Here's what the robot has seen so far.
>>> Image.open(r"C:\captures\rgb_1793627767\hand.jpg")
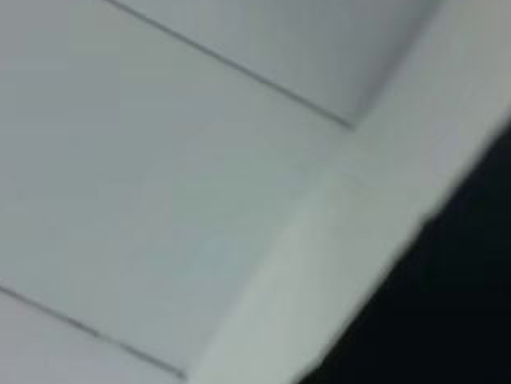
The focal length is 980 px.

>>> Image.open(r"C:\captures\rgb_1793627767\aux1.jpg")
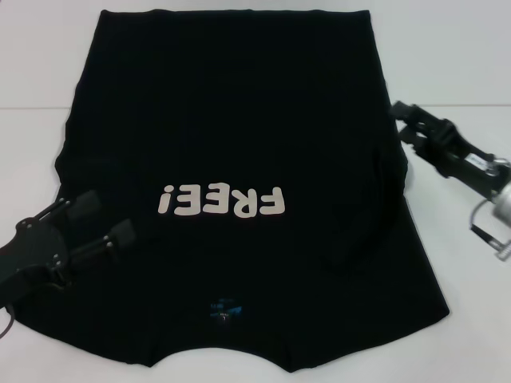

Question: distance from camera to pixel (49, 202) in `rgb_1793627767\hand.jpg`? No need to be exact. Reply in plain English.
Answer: I'd say 1057 mm.

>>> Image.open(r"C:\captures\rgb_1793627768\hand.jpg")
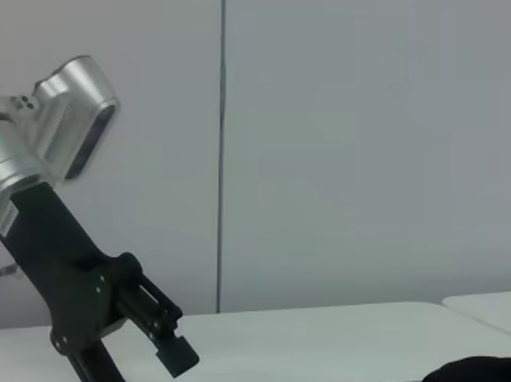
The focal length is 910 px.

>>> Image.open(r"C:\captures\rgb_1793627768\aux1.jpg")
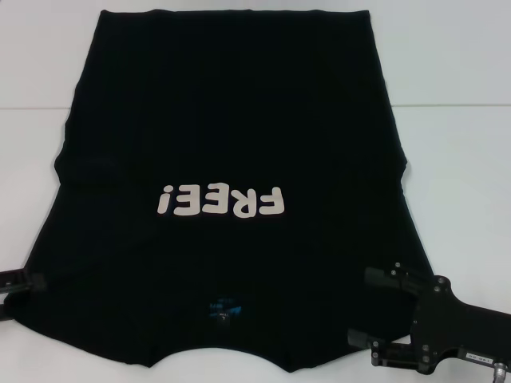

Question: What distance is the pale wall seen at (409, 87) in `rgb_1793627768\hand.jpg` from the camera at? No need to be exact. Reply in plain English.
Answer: Approximately 933 mm.

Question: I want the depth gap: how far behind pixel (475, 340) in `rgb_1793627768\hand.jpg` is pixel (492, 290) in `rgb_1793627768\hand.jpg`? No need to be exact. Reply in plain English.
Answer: 225 mm more distance.

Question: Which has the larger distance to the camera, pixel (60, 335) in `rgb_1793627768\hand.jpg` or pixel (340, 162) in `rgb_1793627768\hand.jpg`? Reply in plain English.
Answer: Farther: pixel (340, 162) in `rgb_1793627768\hand.jpg`

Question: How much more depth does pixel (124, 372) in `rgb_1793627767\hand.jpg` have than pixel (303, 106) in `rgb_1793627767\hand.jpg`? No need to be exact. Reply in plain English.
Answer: Around 190 mm, I think.

